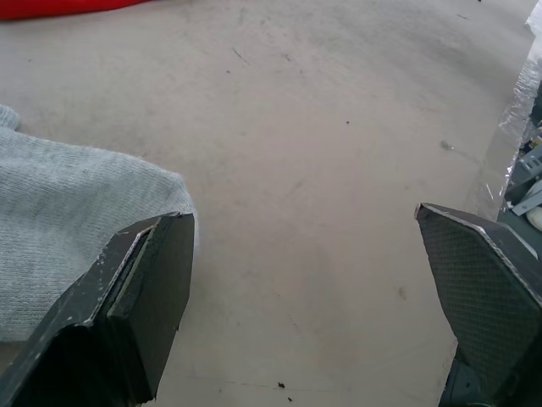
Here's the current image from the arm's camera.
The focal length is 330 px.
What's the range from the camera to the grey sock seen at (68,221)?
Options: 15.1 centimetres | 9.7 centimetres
9.7 centimetres
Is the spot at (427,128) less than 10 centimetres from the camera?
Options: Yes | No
No
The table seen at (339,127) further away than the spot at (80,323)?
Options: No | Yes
Yes
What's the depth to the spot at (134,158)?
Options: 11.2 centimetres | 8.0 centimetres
11.2 centimetres
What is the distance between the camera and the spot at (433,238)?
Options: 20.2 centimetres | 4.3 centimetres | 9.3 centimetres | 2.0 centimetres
9.3 centimetres
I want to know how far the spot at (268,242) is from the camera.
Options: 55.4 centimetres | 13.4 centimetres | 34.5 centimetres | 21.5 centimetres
13.4 centimetres
